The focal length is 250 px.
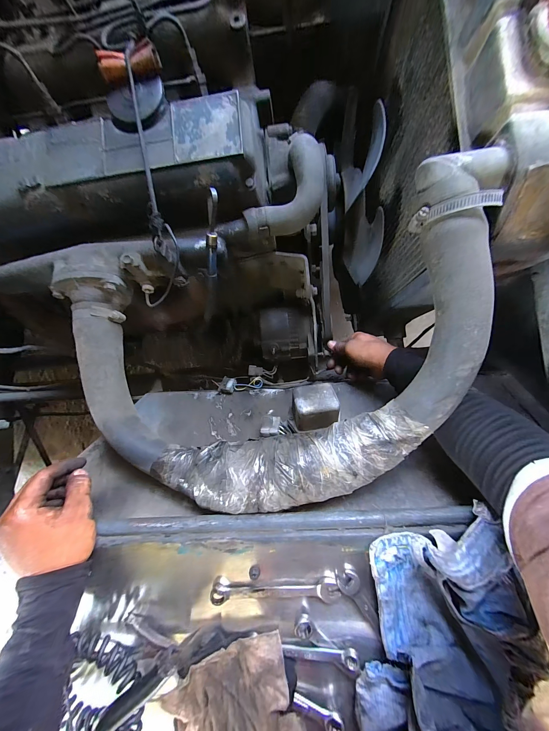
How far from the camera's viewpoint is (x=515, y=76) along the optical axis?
0.225 metres

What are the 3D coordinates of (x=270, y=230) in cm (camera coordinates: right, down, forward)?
(-0.6, -19.1, 35.9)

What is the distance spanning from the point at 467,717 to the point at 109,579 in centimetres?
41.1

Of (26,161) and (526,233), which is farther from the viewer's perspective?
(26,161)

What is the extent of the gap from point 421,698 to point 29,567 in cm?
40.1

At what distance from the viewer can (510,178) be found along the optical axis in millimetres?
228

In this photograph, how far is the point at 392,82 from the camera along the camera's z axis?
1.500 ft

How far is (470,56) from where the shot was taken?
0.867 ft

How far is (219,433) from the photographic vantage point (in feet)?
1.403

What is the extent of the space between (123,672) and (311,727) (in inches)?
8.76

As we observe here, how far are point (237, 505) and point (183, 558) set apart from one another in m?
0.148

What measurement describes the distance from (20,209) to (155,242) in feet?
0.731

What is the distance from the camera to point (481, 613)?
0.241 meters

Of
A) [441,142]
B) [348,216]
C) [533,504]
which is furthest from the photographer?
[348,216]

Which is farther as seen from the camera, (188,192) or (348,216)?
(348,216)

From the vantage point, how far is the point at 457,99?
0.281 metres

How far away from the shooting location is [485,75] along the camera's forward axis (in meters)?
0.248

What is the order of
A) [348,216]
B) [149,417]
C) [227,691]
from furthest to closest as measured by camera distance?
[348,216] > [149,417] > [227,691]

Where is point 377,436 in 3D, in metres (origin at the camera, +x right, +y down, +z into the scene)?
(0.115, 0.080, 0.284)

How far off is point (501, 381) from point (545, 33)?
1.443 ft

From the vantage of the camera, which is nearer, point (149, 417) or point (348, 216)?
point (149, 417)

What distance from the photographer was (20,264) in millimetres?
374

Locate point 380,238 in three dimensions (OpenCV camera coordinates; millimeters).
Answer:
(182, -218, 437)
